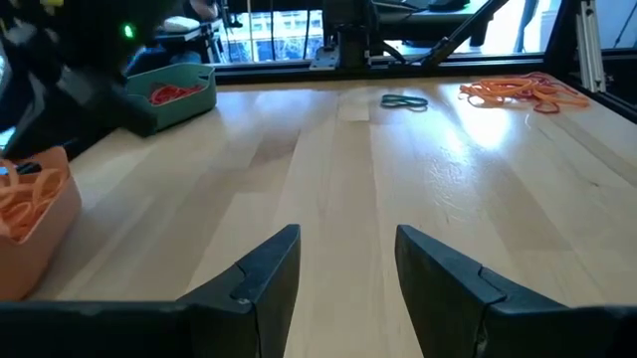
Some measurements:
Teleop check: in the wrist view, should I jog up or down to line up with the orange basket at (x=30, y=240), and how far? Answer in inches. 2.4 down
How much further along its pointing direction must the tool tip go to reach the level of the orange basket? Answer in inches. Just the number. 4.0
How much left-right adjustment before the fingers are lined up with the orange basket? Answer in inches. 8.5 to the left
